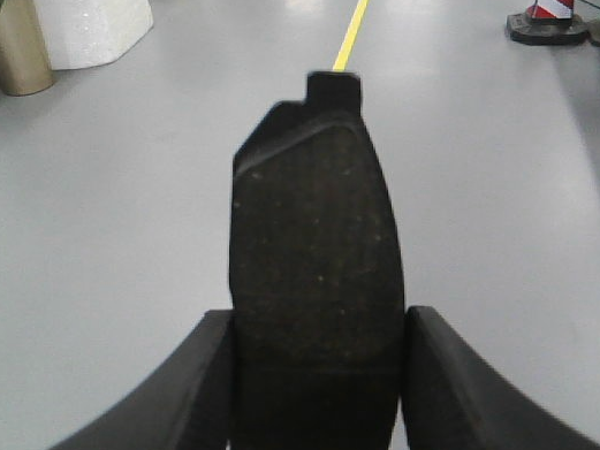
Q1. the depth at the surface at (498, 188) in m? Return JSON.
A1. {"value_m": 1.89}

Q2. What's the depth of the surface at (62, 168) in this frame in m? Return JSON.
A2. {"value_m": 2.19}

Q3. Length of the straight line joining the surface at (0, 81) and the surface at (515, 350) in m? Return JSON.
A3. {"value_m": 2.55}

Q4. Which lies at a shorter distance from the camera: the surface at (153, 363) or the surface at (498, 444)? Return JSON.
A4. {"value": "surface at (498, 444)"}

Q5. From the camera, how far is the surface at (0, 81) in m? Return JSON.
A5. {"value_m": 2.72}

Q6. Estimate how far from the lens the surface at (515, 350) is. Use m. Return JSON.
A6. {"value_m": 1.37}

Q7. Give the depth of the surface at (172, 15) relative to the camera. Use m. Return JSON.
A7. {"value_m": 3.56}

